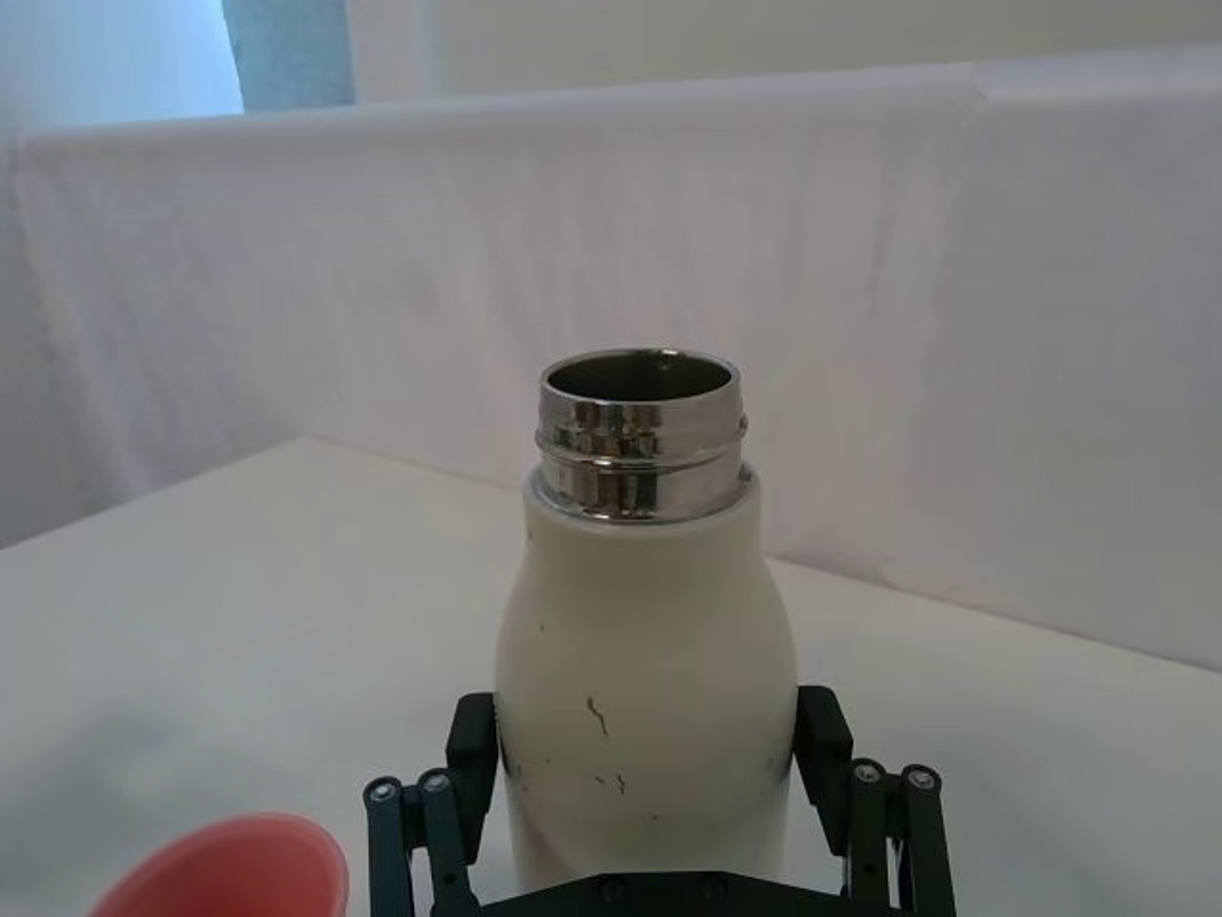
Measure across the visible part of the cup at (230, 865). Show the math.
True size ≈ 5.7 cm
Opposite edges: (140, 865), (344, 865)
Size in pixels = 344 - 140 = 204 px
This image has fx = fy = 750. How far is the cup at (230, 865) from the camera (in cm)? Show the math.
Distance from the camera = focal length × true size / size in pixels = 750 × 5.7 / 204 = 21.0 cm
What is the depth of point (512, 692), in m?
0.149
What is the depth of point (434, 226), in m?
0.561
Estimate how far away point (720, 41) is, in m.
0.512
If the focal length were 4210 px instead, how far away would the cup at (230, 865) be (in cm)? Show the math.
Distance from the camera = focal length × true size / size in pixels = 4210 × 5.7 / 204 = 117.6 cm
